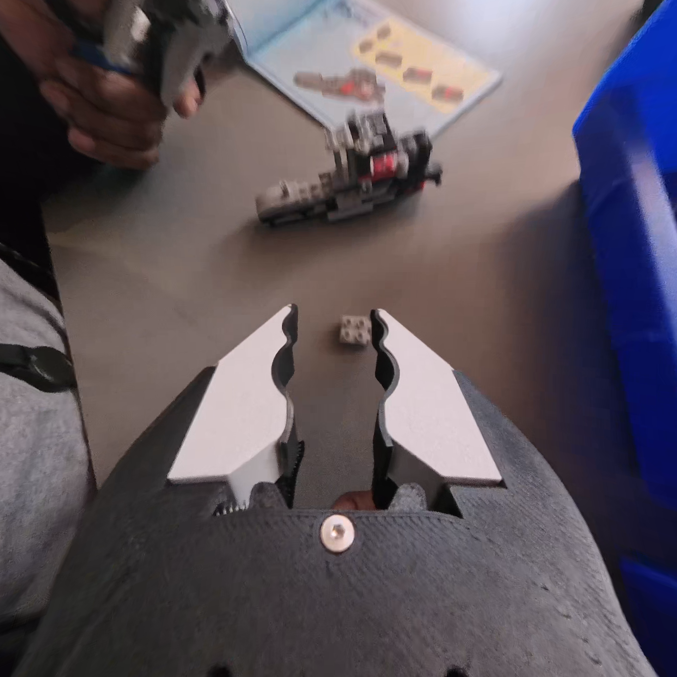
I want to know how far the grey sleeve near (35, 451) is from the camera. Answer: 16.0 cm
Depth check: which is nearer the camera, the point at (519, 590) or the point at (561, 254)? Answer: the point at (519, 590)
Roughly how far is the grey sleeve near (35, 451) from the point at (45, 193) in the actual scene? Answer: 23.6 cm
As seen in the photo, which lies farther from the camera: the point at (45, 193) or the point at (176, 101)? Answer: the point at (45, 193)
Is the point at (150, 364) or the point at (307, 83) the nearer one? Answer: the point at (150, 364)
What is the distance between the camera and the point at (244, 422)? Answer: 7.5 cm
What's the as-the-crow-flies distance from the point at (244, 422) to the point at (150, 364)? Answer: 16.0 cm
